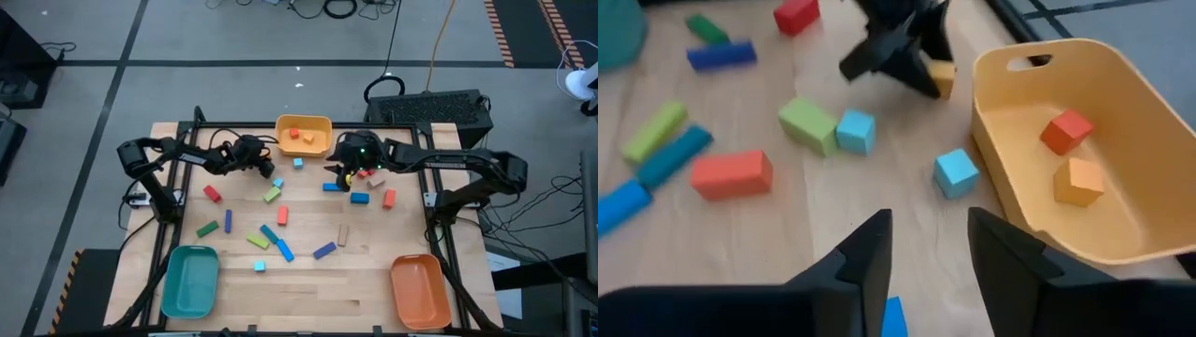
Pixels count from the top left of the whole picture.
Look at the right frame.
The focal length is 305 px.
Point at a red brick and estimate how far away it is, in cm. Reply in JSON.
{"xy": [731, 176], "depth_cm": 26.3}
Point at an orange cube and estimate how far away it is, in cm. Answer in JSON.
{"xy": [1079, 181], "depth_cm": 26.2}
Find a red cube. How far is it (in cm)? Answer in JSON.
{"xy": [1067, 131], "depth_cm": 29.2}
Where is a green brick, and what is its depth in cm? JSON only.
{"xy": [808, 123], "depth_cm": 29.5}
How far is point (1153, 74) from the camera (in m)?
1.72
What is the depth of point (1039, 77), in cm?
31.0
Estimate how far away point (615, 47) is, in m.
0.36
